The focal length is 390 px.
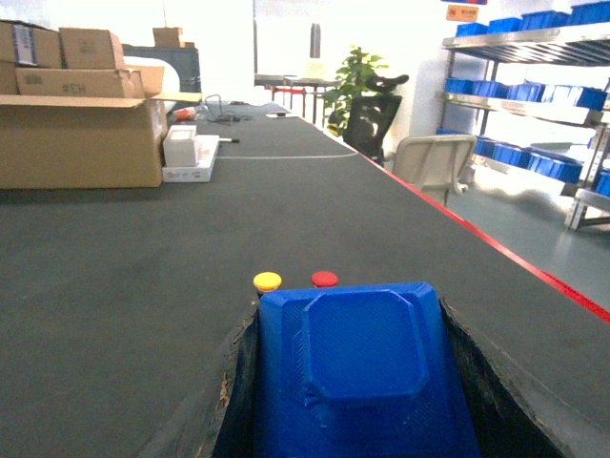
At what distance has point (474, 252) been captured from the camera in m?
0.838

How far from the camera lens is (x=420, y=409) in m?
0.078

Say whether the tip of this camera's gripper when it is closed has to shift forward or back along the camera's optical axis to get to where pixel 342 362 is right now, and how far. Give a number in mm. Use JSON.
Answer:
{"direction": "back", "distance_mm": 23}

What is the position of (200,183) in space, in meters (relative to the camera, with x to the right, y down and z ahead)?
(-0.344, -0.166, 1.181)

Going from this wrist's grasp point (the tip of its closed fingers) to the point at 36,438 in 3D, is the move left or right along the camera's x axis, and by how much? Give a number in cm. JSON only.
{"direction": "left", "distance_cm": 28.9}

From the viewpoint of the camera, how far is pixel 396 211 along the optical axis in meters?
1.039

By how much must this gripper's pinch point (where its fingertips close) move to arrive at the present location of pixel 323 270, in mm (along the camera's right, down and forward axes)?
(11, 39, 634)

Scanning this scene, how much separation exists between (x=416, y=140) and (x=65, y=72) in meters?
1.323

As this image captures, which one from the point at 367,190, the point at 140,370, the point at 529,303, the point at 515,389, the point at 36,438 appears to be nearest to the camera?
the point at 515,389

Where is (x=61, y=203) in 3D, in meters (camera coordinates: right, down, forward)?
(-0.639, -0.087, 0.978)

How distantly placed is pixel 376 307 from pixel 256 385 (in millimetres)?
29

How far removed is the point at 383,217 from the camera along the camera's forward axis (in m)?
0.998

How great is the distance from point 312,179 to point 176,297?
0.737 metres

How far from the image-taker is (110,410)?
0.424 m

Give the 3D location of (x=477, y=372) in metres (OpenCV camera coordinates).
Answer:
(0.031, 0.025, 0.072)

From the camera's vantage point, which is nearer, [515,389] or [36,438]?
[515,389]

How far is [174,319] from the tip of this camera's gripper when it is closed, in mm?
530

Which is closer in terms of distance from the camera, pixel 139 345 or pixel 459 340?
pixel 459 340

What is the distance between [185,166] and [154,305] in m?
0.668

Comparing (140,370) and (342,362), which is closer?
(342,362)

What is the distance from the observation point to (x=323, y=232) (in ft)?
2.927

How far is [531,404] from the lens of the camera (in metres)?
0.066

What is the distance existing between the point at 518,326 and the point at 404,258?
259 mm

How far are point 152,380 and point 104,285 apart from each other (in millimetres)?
261

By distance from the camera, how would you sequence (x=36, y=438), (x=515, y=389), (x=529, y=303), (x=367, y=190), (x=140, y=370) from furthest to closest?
(x=367, y=190) > (x=529, y=303) > (x=140, y=370) > (x=36, y=438) > (x=515, y=389)

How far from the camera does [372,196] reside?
114.9cm

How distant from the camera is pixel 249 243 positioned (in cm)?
82.1
